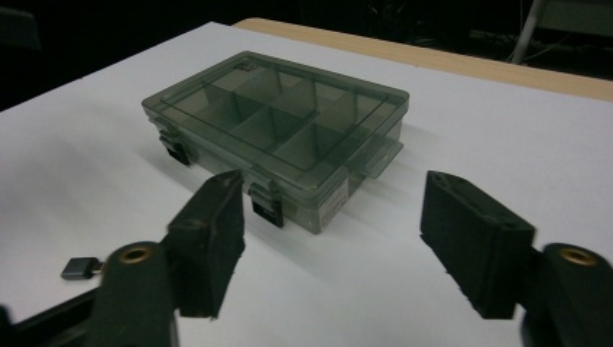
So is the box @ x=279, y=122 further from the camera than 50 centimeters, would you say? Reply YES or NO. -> NO.
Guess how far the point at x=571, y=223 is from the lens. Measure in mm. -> 206 millimeters.
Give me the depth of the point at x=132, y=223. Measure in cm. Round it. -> 25 centimeters.
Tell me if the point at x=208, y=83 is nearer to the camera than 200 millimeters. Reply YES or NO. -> NO.
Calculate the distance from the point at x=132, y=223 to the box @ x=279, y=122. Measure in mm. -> 144 millimeters.
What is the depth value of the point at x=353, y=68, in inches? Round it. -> 15 inches.
